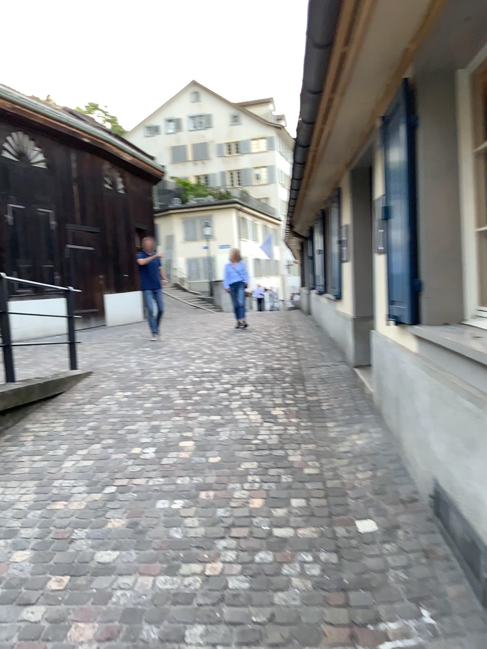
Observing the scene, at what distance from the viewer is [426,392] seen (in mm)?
2547

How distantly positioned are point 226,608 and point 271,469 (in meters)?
1.26

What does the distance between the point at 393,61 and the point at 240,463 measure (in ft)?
8.07

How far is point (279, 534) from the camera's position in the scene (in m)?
2.58

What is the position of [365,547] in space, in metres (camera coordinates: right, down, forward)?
(0.55, 1.03, 2.43)

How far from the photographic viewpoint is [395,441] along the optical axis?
11.0 feet

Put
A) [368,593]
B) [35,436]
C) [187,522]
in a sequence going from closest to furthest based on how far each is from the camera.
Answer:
[368,593], [187,522], [35,436]

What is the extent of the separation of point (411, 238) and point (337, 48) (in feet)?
3.51

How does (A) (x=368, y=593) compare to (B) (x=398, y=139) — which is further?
(B) (x=398, y=139)

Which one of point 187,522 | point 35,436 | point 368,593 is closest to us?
point 368,593

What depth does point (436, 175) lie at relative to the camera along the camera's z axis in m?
2.70

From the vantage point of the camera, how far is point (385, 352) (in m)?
3.58

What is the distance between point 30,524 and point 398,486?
1.95 metres

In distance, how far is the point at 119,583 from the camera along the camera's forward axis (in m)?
2.28

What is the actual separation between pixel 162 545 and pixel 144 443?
1361mm

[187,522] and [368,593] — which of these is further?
[187,522]

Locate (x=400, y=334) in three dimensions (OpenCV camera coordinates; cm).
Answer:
(85, 9, 293)

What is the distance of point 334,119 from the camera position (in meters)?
3.83

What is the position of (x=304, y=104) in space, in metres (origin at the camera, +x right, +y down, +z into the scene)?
(0.44, -1.53, 3.88)

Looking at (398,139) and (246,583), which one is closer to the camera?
(246,583)

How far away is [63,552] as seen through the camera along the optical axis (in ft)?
8.29

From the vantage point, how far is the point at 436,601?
2023 millimetres

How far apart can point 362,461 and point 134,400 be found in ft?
7.77
